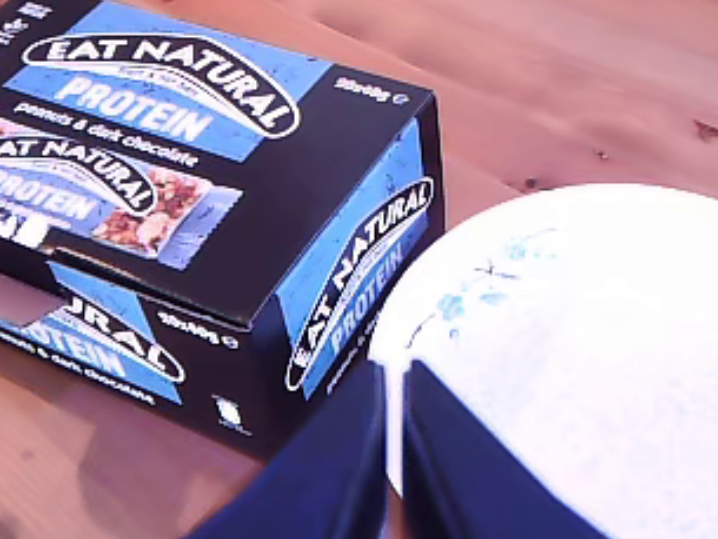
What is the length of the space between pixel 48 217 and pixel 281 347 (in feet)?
0.352

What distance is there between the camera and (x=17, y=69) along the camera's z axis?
48.5 centimetres

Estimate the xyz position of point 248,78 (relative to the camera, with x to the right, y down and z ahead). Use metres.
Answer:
(-0.048, -0.083, 0.459)

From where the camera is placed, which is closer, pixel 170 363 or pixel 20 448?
pixel 170 363

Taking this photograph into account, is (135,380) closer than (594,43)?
Yes

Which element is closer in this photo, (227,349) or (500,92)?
(227,349)

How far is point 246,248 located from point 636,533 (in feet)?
0.567

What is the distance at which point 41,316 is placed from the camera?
42.2cm

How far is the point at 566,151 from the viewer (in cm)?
53.3

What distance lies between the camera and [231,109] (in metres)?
0.446

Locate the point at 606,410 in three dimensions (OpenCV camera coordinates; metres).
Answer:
(0.097, 0.055, 0.423)

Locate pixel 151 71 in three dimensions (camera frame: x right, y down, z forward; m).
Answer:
(-0.093, -0.088, 0.472)

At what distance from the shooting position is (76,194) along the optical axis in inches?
16.68

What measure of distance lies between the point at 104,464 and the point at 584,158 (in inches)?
10.51

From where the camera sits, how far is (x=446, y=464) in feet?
0.339

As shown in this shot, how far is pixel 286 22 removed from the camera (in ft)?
2.092

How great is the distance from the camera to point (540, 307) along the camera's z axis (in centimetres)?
45.7

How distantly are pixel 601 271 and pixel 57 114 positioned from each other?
0.804ft

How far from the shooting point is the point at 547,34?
597 millimetres

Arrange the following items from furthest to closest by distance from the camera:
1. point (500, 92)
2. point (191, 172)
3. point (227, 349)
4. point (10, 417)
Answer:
point (500, 92) > point (10, 417) > point (191, 172) > point (227, 349)

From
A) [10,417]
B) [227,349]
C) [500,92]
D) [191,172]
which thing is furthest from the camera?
[500,92]

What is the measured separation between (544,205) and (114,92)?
0.639ft
